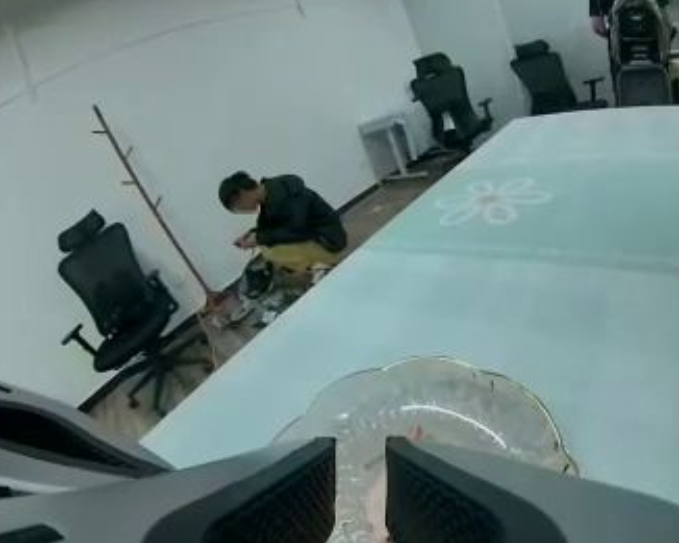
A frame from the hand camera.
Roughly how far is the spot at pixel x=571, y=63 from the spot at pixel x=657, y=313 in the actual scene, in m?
3.56 metres

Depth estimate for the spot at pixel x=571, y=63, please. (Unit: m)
2.27 metres

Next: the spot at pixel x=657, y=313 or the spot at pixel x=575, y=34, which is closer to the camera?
the spot at pixel x=657, y=313

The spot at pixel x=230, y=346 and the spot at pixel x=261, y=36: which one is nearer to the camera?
the spot at pixel x=230, y=346

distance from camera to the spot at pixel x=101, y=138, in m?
1.85 metres

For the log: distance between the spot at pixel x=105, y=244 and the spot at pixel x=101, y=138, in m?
0.78 metres

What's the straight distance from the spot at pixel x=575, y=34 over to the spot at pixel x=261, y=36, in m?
2.89 metres

